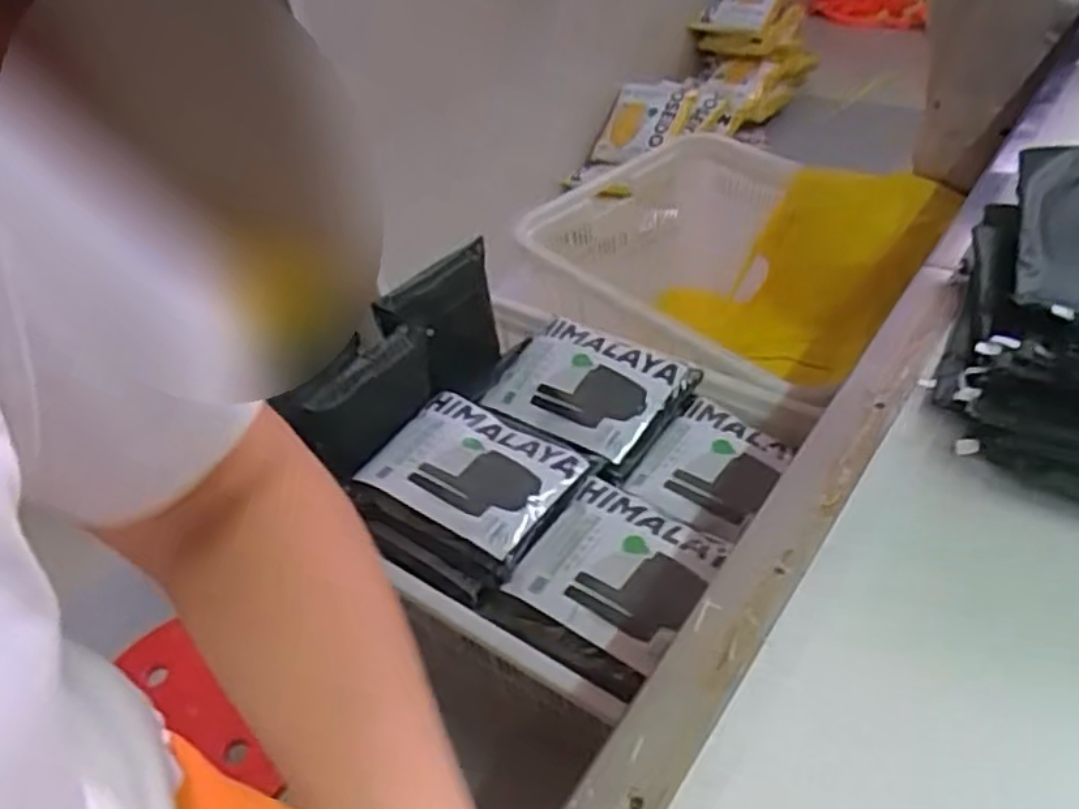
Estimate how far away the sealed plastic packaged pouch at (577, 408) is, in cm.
135.7
